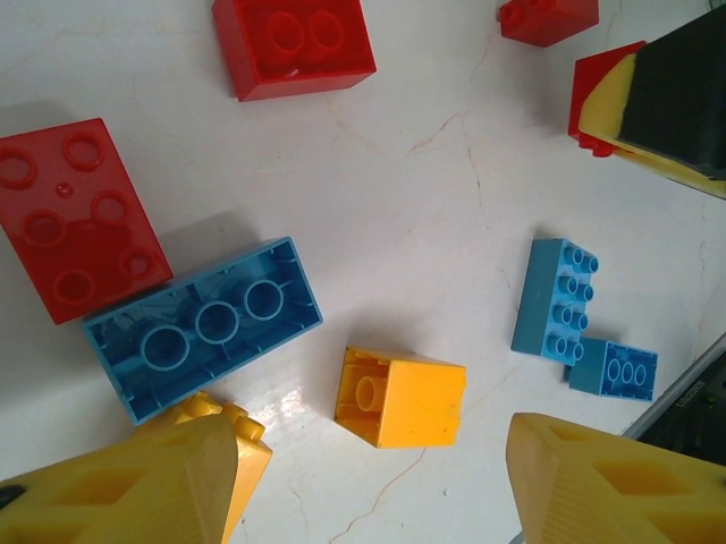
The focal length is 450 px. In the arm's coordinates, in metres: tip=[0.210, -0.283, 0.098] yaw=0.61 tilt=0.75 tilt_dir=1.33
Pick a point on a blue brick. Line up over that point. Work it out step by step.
Blue brick: at (558, 291)
Going straight down, the gripper lands at: (242, 372)
Offset right in the image ≈ 0.161 m
Offset up in the image ≈ 0.025 m
Image right, in the arm's axes = (cos(yaw), sin(yaw)) = (cos(0.61), sin(0.61)) = (0.820, 0.573)
Image up, in the arm's axes = (-sin(yaw), cos(yaw)) = (-0.573, 0.820)
Move = offset right × image right + offset up × image up = 0.161 × (0.820, 0.573) + 0.025 × (-0.573, 0.820) = (0.118, 0.113) m
Goal = tip + move = (0.210, -0.283) + (0.118, 0.113) = (0.328, -0.170) m
Length of the move = √(0.118² + 0.113²) = 0.163 m
Already lined up (within 0.02 m)? 0.163 ≥ 0.02, so no
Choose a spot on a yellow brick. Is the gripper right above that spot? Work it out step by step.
Yellow brick: at (399, 399)
Going straight down, the gripper lands at: (242, 372)
Offset right in the image ≈ 0.047 m
Offset up in the image ≈ -0.010 m
Image right, in the arm's axes = (cos(yaw), sin(yaw)) = (cos(0.61), sin(0.61)) = (0.820, 0.573)
Image up, in the arm's axes = (-sin(yaw), cos(yaw)) = (-0.573, 0.820)
Move = offset right × image right + offset up × image up = 0.047 × (0.820, 0.573) + (-0.010) × (-0.573, 0.820) = (0.044, 0.019) m
Goal = tip + move = (0.210, -0.283) + (0.044, 0.019) = (0.254, -0.264) m
Length of the move = √(0.044² + 0.019²) = 0.048 m
Lined up (within 0.02 m)? 0.048 ≥ 0.02, so no
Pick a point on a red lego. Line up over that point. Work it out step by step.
Red lego: at (74, 221)
Going straight down, the gripper lands at: (242, 372)
Offset right in the image ≈ -0.052 m
Offset up in the image ≈ 0.050 m
Image right, in the arm's axes = (cos(yaw), sin(yaw)) = (cos(0.61), sin(0.61)) = (0.820, 0.573)
Image up, in the arm's axes = (-sin(yaw), cos(yaw)) = (-0.573, 0.820)
Move = offset right × image right + offset up × image up = -0.052 × (0.820, 0.573) + 0.050 × (-0.573, 0.820) = (-0.071, 0.011) m
Goal = tip + move = (0.210, -0.283) + (-0.071, 0.011) = (0.139, -0.272) m
Length of the move = √((-0.071)² + 0.011²) = 0.072 m
Already lined up (within 0.02 m)? 0.072 ≥ 0.02, so no
